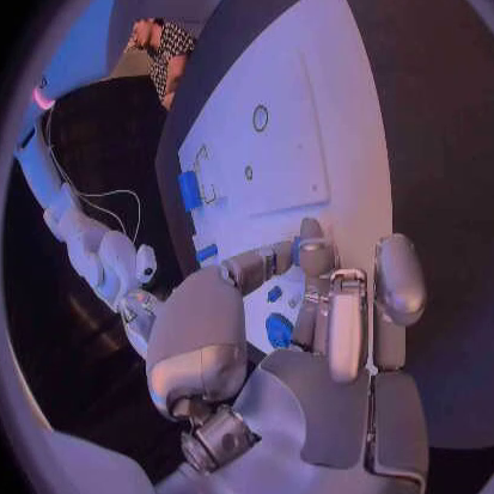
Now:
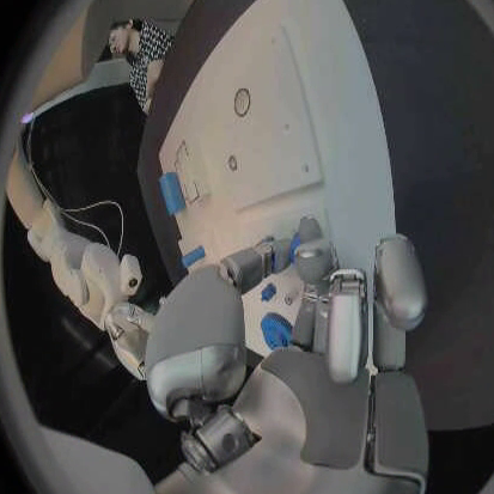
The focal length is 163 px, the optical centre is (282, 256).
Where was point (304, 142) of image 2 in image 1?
[314, 162]
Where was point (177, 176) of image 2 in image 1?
[196, 176]
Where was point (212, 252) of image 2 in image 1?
[224, 251]
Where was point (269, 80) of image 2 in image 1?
[285, 101]
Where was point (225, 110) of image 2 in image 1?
[244, 123]
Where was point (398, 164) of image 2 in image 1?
[398, 188]
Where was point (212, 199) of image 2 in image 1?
[228, 202]
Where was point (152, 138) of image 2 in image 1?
[172, 136]
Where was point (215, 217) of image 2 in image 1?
[230, 219]
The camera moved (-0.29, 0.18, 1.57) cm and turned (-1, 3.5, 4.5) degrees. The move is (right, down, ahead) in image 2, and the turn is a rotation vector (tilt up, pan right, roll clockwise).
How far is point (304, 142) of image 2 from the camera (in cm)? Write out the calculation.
Same point in image 1: (314, 162)
Lens distortion: too large to triangulate
Estimated depth ≈ 11.1 cm
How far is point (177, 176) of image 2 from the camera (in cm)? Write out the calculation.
Same point in image 1: (196, 176)
Lens distortion: too large to triangulate
Estimated depth ≈ 23.3 cm
